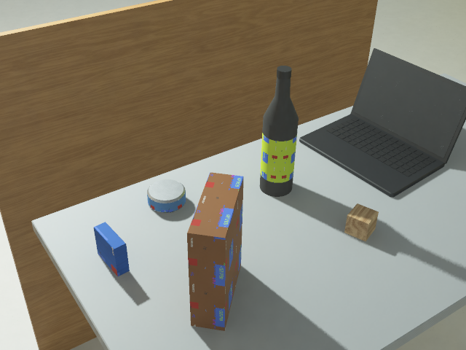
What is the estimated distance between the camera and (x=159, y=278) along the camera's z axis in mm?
1139

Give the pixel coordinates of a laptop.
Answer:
(395, 125)

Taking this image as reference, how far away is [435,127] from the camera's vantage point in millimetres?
1459

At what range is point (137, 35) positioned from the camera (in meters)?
1.576

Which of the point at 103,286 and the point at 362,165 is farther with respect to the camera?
the point at 362,165

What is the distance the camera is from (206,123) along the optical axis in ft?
6.137

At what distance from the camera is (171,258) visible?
1.185 metres

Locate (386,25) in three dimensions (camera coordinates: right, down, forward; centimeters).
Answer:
(115.7, -112.9, 446.6)

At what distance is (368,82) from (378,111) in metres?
0.085

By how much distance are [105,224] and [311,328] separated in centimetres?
43.8

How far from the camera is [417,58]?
3.991 meters

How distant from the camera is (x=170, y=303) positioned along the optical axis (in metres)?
1.089

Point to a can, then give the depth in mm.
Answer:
[166, 195], 1292 mm

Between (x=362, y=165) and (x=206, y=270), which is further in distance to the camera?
(x=362, y=165)

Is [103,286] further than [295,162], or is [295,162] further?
[295,162]

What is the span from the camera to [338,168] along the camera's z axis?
1445 millimetres

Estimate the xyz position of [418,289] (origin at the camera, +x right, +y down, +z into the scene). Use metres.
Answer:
(0.352, 0.218, 1.125)

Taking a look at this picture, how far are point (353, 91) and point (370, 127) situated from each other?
0.659m

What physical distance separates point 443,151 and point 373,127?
205mm
